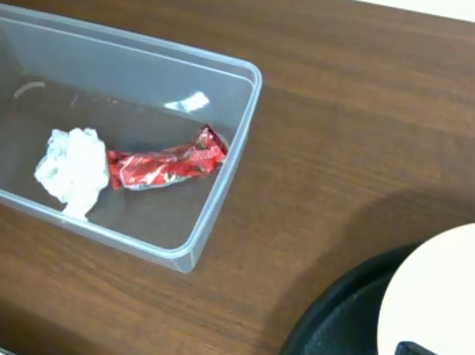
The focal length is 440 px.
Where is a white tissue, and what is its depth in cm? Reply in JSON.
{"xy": [71, 174], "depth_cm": 43.2}
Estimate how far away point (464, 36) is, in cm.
47.9
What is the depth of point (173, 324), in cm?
40.1
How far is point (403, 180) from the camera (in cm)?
42.6
